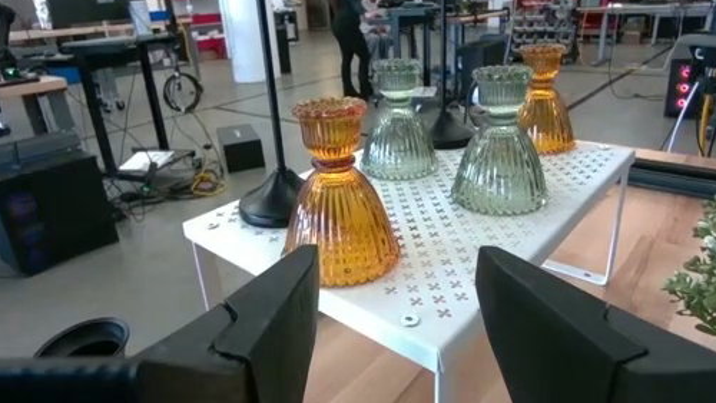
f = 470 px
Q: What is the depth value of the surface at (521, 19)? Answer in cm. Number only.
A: 504.5
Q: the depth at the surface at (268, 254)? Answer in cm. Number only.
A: 29.9
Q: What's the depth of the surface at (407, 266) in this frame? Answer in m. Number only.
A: 0.279
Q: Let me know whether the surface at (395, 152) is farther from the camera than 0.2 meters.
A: yes
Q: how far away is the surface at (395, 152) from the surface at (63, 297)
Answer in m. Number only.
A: 2.135
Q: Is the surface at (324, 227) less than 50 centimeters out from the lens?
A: yes
